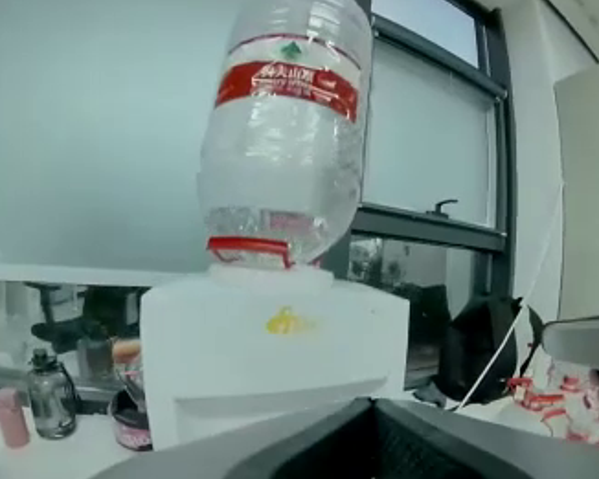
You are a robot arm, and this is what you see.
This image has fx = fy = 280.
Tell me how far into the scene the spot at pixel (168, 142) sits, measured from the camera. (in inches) 33.9
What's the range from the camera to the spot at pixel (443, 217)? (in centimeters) 102.1
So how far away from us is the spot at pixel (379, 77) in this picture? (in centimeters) 103.9
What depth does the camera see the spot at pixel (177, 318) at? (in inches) 9.5
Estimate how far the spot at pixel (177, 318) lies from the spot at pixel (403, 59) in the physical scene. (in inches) 52.0
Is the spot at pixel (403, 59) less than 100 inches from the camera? Yes
